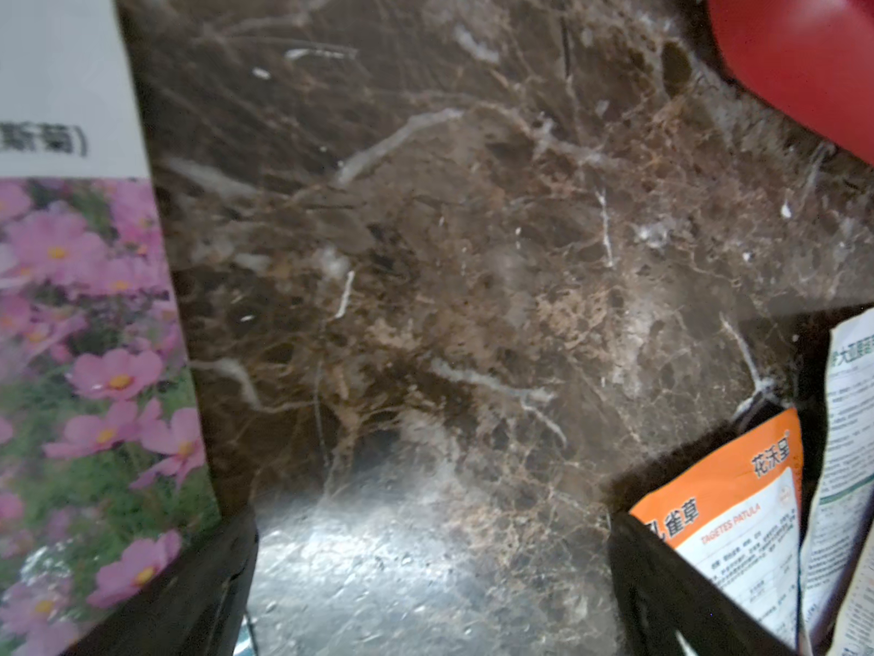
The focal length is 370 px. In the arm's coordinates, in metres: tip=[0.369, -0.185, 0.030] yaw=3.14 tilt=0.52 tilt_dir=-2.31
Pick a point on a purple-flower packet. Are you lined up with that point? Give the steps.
Purple-flower packet: at (37, 339)
Spot straight below the gripper: (405, 499)
Offset right in the image ≈ -0.077 m
Offset up in the image ≈ 0.051 m
Image right, in the arm's axes = (cos(yaw), sin(yaw)) = (cos(3.14), sin(3.14)) = (-1.000, 0.002)
Image up, in the arm's axes = (-sin(yaw), cos(yaw)) = (-0.002, -1.000)
Move = offset right × image right + offset up × image up = -0.077 × (-1.000, 0.002) + 0.051 × (-0.002, -1.000) = (0.077, -0.051) m
Target = tip + move = (0.369, -0.185) + (0.077, -0.051) = (0.446, -0.236) m
Distance to move = √(0.077² + (-0.051)²) = 0.092 m
Lined up (within 0.02 m)? 0.092 ≥ 0.02, so no
